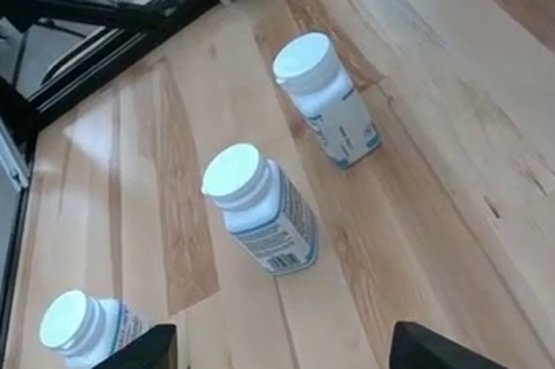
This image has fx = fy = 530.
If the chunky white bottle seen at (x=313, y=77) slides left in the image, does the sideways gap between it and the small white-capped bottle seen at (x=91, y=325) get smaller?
yes
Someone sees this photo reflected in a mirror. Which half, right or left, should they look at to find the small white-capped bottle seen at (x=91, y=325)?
right
